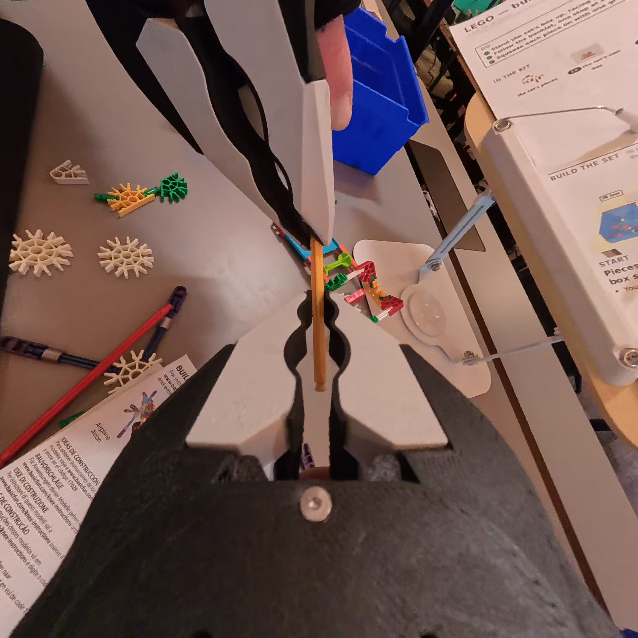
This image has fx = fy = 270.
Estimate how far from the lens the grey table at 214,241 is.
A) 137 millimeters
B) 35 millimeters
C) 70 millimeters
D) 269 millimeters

D

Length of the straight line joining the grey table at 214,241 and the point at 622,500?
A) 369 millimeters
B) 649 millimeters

B

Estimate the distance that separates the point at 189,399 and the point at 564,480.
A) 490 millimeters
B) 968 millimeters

A

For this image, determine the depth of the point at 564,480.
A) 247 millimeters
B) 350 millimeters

B

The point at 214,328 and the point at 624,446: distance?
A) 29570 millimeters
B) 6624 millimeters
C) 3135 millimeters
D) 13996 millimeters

C

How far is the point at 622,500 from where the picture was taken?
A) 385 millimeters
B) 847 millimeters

A

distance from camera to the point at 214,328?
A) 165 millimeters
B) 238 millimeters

B

